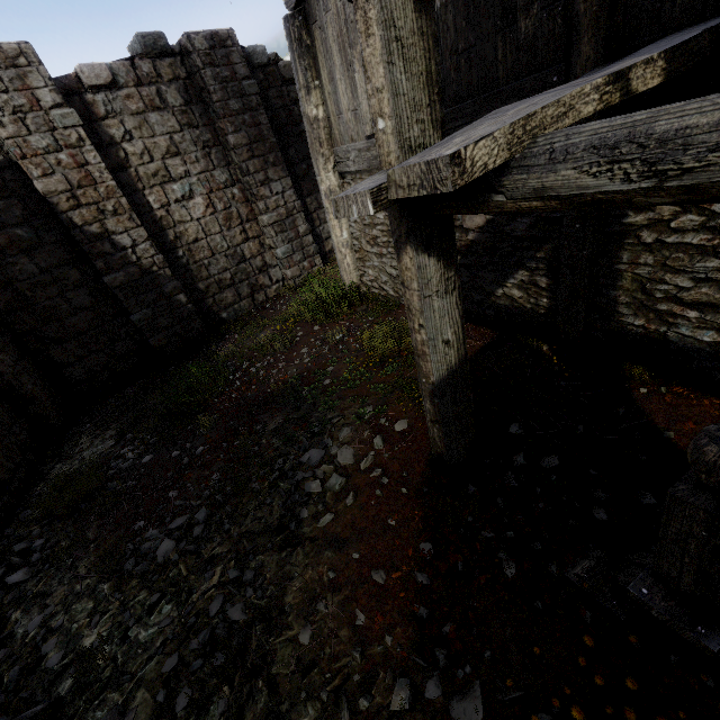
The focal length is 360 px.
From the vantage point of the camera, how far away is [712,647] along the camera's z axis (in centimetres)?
170

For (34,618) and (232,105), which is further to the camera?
(232,105)

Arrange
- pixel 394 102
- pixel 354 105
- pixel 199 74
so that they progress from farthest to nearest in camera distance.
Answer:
pixel 199 74 → pixel 354 105 → pixel 394 102

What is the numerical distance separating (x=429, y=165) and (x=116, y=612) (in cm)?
446

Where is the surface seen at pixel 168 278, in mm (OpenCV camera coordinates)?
(-4658, -1981, 8742)

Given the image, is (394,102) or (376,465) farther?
(376,465)

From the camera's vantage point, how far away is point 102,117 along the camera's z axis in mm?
7652

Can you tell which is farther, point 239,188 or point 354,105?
point 239,188

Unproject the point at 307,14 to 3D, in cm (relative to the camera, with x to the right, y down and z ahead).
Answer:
(-83, -551, 573)

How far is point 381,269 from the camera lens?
7262 mm

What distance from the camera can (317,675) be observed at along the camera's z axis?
2443 millimetres

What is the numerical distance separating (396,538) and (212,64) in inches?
423

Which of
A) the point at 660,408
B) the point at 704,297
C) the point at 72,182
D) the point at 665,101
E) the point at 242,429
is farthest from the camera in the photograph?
the point at 72,182

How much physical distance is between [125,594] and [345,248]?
21.6 ft

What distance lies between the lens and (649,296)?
11.1ft

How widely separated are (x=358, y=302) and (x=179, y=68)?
6.96m

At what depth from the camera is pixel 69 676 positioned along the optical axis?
2.95 metres

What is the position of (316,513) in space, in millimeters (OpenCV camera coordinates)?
(-432, 1532, 3592)

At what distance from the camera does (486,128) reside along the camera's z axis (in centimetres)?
154

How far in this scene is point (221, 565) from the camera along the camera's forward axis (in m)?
3.45

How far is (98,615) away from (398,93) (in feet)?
15.9

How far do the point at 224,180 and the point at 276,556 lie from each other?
9475mm

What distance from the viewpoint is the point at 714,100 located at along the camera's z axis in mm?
1047
